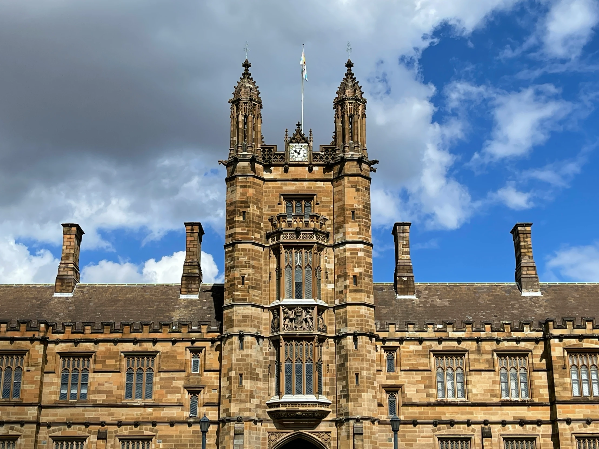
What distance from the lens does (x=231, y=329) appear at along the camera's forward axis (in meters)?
37.7

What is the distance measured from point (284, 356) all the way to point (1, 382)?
14.0 meters

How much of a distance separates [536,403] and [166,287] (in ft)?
68.1

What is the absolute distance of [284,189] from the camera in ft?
133

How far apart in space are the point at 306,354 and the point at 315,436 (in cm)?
382

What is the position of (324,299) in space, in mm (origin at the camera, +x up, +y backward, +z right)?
(-3705, -38438, 1244)

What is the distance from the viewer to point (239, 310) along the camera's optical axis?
37750 millimetres

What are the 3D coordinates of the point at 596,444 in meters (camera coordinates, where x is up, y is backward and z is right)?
(-10.53, -37.31, 14.20)

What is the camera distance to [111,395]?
38375 mm

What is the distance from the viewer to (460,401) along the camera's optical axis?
38312mm

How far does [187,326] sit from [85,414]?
254 inches

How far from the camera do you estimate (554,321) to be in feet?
127

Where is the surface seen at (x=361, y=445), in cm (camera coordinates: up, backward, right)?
(-998, -3528, 279)

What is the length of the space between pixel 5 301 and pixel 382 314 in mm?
20635

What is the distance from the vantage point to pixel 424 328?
129ft

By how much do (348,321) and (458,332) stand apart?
598 cm

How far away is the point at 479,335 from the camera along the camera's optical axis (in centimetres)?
3922

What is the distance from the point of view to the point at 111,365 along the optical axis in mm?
38812
